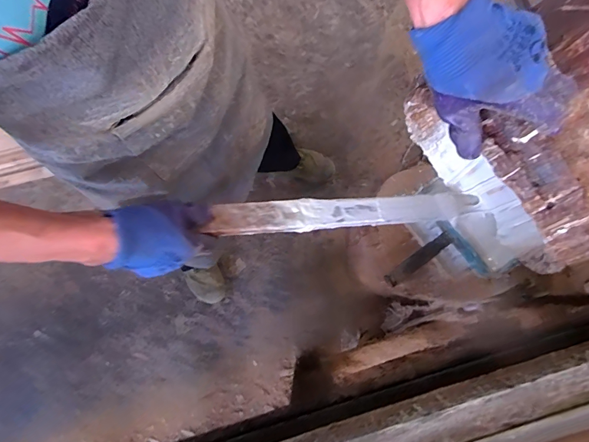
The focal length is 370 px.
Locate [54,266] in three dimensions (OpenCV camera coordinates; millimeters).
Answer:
(-824, 157, 1287)

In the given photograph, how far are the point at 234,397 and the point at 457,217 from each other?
90.9 cm

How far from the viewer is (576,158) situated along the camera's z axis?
0.36 m

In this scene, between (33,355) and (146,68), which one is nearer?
(146,68)

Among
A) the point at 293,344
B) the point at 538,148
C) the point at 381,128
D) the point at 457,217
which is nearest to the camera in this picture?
the point at 538,148

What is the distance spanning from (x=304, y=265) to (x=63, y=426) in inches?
35.84

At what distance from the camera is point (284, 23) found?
146.7 cm

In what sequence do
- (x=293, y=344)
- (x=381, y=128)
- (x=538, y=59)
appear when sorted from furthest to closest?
(x=381, y=128) > (x=293, y=344) > (x=538, y=59)

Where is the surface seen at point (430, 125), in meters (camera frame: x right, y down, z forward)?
(0.213, -0.149, 0.584)

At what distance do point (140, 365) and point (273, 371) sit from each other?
430mm

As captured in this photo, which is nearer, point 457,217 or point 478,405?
point 478,405

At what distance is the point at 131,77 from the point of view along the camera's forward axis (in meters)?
0.37

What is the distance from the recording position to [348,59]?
1436 millimetres

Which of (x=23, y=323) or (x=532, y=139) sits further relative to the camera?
(x=23, y=323)

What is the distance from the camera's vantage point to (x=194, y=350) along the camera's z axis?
3.966ft

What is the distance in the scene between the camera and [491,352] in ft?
1.63

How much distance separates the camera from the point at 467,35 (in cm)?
30.3

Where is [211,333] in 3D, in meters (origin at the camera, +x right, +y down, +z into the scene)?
(-0.269, 0.364, 1.216)

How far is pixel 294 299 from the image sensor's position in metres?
1.22

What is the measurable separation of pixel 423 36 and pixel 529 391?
0.32m

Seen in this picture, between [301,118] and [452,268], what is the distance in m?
0.84

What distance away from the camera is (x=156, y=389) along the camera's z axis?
119.5 centimetres

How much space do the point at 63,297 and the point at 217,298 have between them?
56.3 cm
